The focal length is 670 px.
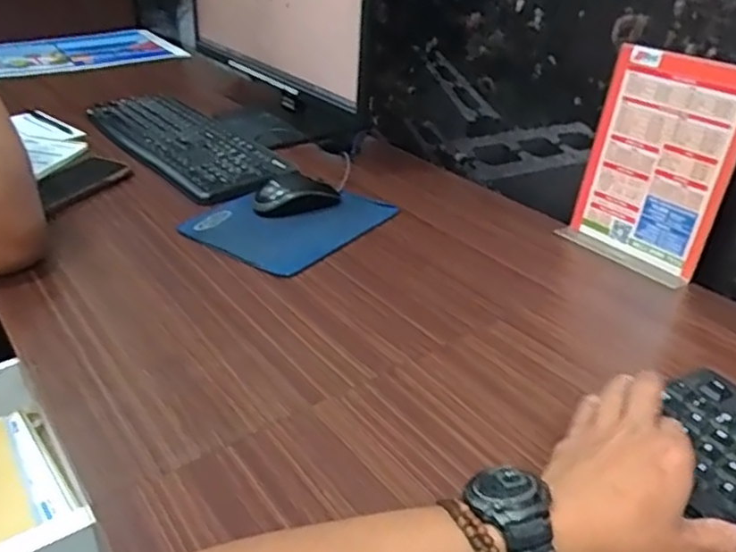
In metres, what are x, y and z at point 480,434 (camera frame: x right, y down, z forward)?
(0.090, 0.127, 0.540)

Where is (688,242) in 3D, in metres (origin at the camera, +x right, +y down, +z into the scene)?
(0.328, -0.034, 0.697)

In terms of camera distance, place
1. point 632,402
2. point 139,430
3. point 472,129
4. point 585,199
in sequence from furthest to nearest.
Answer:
point 472,129, point 585,199, point 139,430, point 632,402

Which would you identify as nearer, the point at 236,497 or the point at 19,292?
the point at 236,497

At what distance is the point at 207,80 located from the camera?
1.389 m

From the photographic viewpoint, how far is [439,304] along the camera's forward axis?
0.674 meters

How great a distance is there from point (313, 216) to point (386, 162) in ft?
0.538

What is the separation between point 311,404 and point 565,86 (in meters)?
0.501

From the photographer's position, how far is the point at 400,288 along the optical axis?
2.248 ft

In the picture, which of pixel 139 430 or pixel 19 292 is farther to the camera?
pixel 19 292

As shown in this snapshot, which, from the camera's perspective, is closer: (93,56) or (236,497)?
(236,497)

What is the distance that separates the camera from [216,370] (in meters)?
0.546

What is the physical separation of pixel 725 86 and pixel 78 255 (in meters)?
0.662

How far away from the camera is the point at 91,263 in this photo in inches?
26.43

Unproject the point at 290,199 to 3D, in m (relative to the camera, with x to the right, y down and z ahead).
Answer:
(-0.094, -0.093, 0.807)

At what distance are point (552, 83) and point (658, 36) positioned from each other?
14.0 centimetres

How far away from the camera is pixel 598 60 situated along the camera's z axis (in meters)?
0.746

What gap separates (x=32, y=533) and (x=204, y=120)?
2.309 feet

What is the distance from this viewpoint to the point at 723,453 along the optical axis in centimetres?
46.4

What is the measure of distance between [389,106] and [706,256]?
0.539m

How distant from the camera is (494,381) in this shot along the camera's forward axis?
0.566 m

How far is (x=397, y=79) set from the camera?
1017mm

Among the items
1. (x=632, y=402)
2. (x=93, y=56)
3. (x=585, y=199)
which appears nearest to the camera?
(x=632, y=402)
